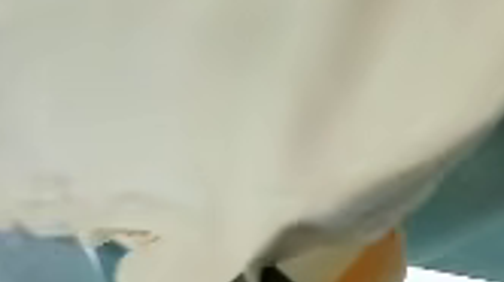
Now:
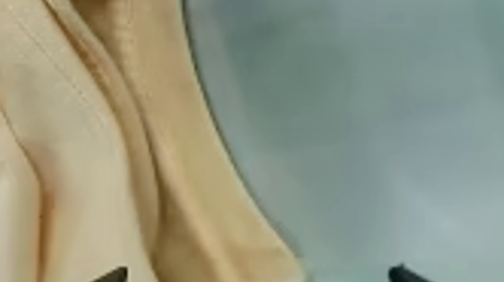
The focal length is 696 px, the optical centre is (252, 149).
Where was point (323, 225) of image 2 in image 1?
out of view
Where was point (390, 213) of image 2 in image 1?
out of view
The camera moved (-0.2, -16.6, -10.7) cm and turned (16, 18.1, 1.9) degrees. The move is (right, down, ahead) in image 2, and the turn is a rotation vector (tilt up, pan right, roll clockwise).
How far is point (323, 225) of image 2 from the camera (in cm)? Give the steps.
In image 1: out of view, so can't triangulate
Depth by eye ≈ 22.9 cm
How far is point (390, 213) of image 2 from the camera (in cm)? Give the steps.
In image 1: out of view, so can't triangulate
Depth by eye ≈ 21.6 cm
